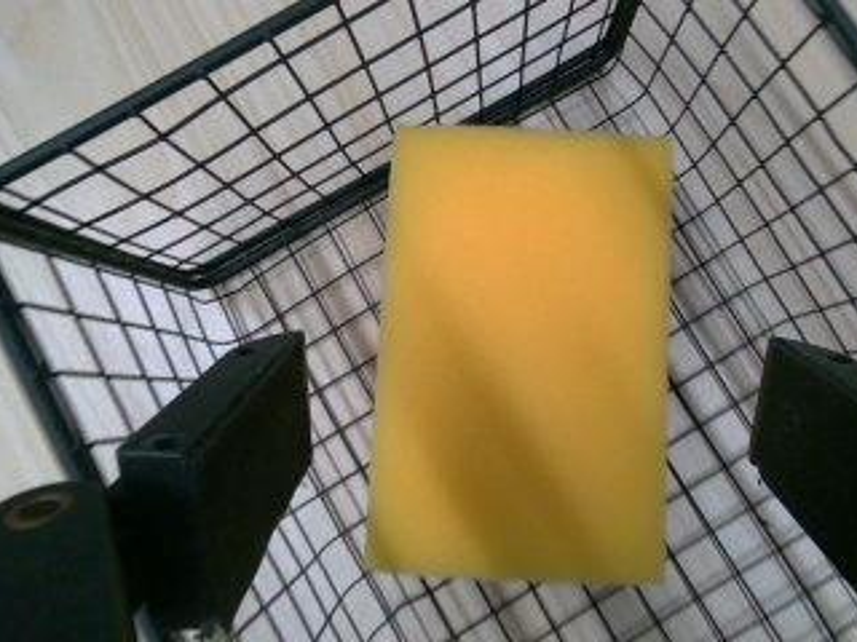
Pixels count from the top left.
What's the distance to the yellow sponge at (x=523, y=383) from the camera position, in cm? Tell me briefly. The distance from the camera to the yellow sponge at (x=523, y=383) is 13.7 cm.
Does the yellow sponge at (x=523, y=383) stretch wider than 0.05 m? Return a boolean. true
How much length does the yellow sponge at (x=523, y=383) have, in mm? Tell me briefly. From one end to the other, the yellow sponge at (x=523, y=383) is roughly 105 mm.
